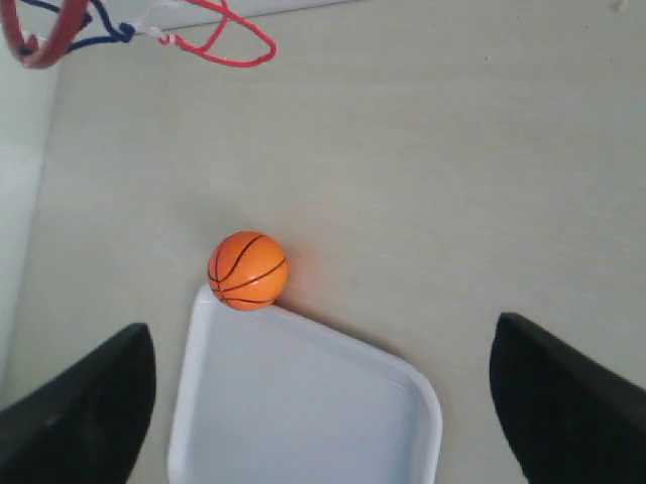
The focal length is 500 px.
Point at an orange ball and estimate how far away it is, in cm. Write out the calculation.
Location: (247, 268)
Endpoints: (208, 270), (288, 270)
Span in pixels = 288 - 208 = 80 px
Actual span: about 5.5 cm
Distance = focal length * actual span / span in pixels = 500 * 5.5 / 80 = 34.4 cm
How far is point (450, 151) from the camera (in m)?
0.288
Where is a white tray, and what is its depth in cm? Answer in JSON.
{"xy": [304, 404], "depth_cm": 35.0}
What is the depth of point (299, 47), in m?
0.397
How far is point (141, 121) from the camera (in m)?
0.593
